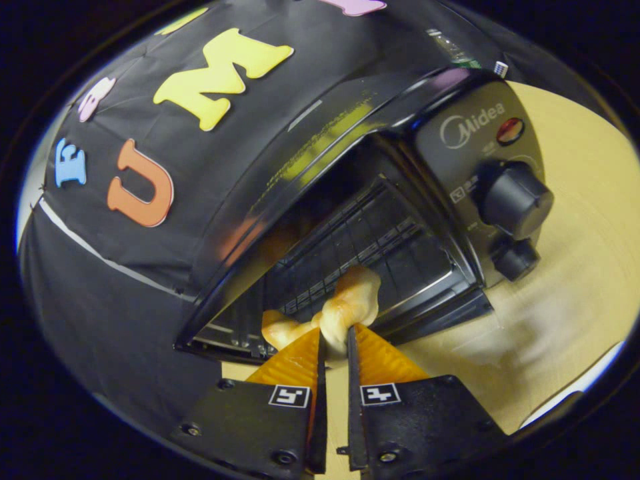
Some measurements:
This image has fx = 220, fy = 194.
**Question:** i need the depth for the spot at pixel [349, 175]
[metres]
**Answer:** approx. 0.072 m

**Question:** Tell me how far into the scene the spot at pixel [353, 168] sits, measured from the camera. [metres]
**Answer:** approx. 0.070 m

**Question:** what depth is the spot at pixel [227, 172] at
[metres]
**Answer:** approx. 0.542 m

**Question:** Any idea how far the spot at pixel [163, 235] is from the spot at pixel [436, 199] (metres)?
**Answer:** approx. 0.813 m

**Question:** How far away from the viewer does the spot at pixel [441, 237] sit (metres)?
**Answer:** approx. 0.100 m

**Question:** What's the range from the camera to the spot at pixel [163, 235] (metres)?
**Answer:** approx. 0.609 m

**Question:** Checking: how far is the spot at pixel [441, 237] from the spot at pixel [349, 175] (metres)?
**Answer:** approx. 0.066 m

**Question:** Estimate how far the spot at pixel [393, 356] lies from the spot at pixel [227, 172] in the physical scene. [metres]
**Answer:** approx. 0.619 m

